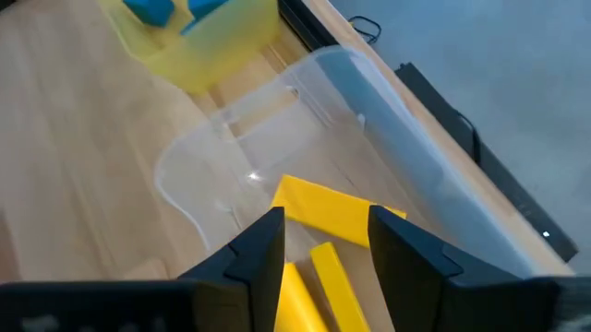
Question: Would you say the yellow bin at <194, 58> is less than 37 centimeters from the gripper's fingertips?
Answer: yes

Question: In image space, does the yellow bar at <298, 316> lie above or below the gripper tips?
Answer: The yellow bar at <298, 316> appears below the gripper tips in the frame.

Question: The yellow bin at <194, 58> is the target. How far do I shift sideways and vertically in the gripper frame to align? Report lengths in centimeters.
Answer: The in-plane displacement from the gripper axis to the yellow bin at <194, 58> amounts to 9.7 centimeters to the left and 5.3 centimeters up.

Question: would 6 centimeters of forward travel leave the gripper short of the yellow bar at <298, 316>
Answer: no

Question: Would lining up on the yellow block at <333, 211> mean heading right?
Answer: yes

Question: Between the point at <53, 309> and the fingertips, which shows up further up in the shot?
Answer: The fingertips are further up in the shot.

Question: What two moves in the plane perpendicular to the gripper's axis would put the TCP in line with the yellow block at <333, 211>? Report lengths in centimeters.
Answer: It's 1.2 centimeters to the right and 4.5 centimeters down.

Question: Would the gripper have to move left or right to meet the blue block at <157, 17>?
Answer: Left.

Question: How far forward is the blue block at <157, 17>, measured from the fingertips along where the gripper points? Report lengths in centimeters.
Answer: Roughly 23.7 centimeters.

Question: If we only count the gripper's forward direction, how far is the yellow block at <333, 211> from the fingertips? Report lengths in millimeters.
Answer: Around 85 millimeters to go.

